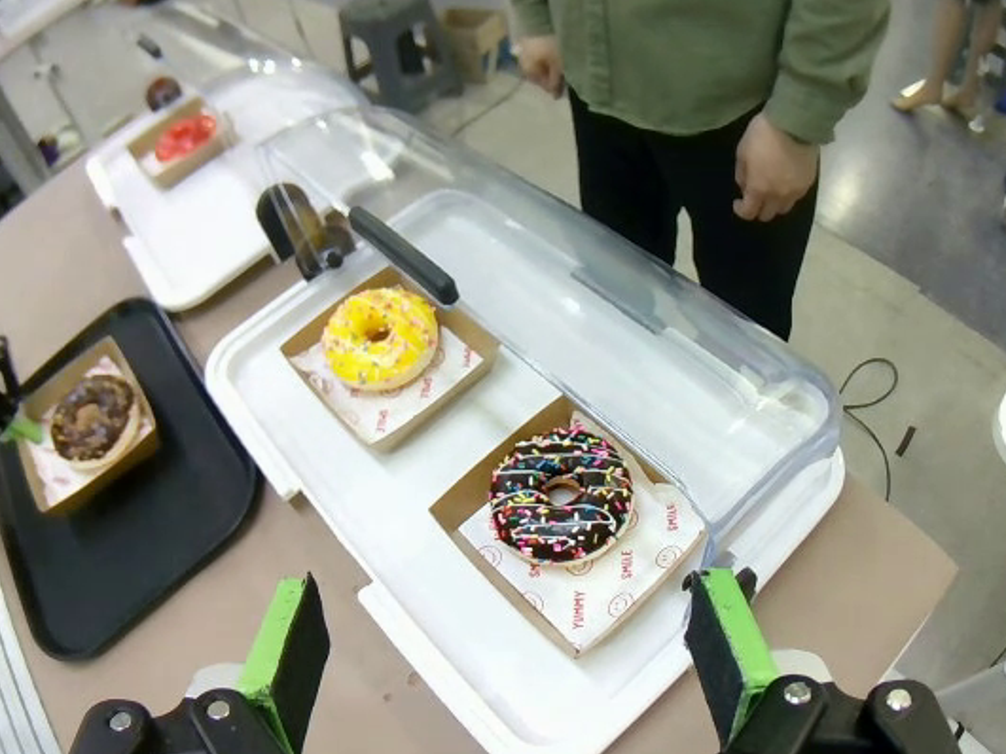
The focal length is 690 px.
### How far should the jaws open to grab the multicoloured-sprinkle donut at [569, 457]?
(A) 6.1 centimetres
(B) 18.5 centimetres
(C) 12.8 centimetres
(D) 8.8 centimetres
D

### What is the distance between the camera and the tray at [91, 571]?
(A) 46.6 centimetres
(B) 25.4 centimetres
A

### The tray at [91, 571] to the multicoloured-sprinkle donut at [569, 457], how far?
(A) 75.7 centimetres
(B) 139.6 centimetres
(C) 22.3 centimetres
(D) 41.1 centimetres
D

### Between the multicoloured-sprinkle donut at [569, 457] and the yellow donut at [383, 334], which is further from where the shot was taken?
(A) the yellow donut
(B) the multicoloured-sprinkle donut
A

